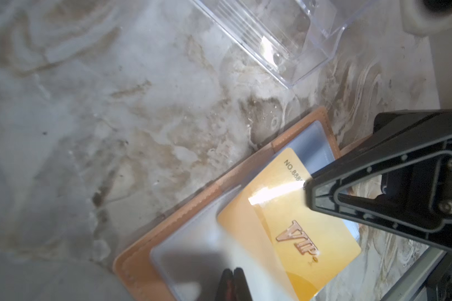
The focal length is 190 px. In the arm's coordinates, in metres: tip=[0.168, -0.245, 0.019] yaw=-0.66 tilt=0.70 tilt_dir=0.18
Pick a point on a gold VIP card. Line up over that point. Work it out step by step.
Gold VIP card: pixel (303, 244)
Spot straight below the gripper: (218, 271)
Offset right in the picture ≈ 0.046 m
Offset up in the picture ≈ 0.012 m
Picture right, in the arm's axes = (cos(yaw), sin(yaw)) = (cos(-0.66), sin(-0.66)) = (0.790, -0.613)
Picture up, in the arm's axes = (-sin(yaw), cos(yaw)) = (0.613, 0.790)
Move = offset right × picture right + offset up × picture up = 0.046 × (0.790, -0.613) + 0.012 × (0.613, 0.790) = (0.044, -0.019) m
Target = tip + move = (0.168, -0.245) + (0.044, -0.019) = (0.212, -0.264) m
Length of the move = √(0.044² + (-0.019)²) = 0.048 m
Lined up to begin with (within 0.02 m)? 0.048 ≥ 0.02, so no
